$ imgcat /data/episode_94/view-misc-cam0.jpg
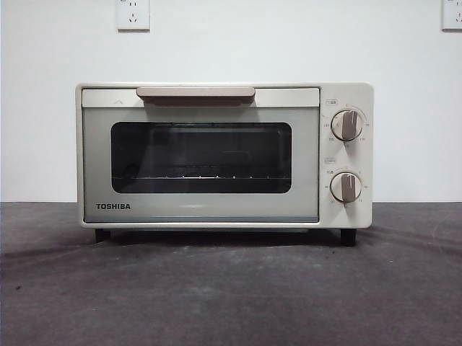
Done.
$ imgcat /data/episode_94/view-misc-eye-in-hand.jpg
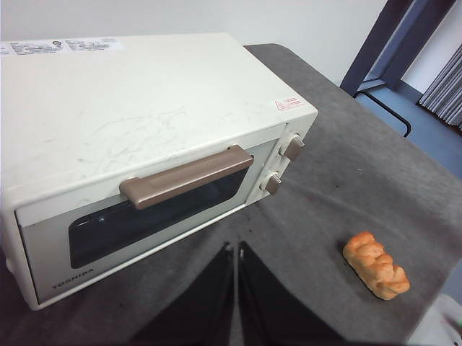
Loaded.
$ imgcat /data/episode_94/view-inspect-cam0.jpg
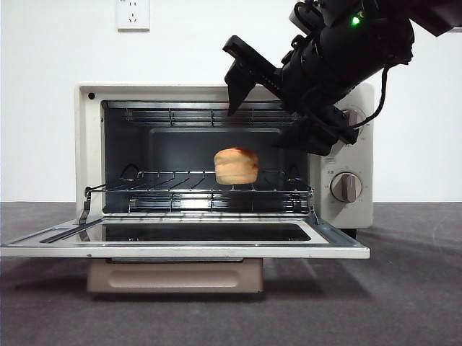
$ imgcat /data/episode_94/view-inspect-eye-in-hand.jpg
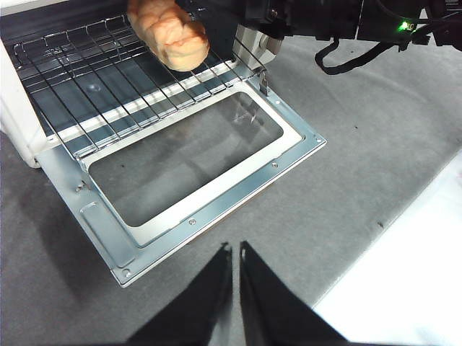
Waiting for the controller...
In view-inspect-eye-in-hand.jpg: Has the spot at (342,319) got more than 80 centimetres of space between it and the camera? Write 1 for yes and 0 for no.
0
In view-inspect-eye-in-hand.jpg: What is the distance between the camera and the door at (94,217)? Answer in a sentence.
The camera's distance to the door at (94,217) comes out to 30.8 centimetres.
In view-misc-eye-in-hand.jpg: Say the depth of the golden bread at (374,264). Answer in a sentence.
The camera sees the golden bread at (374,264) at a depth of 50.3 centimetres.
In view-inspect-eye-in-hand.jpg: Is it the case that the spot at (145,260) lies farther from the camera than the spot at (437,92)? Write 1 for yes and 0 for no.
0
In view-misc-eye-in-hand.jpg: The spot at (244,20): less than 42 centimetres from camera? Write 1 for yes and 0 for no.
0
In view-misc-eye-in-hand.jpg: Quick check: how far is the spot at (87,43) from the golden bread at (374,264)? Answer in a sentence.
The golden bread at (374,264) lies at a distance from the spot at (87,43) of about 49.5 centimetres.
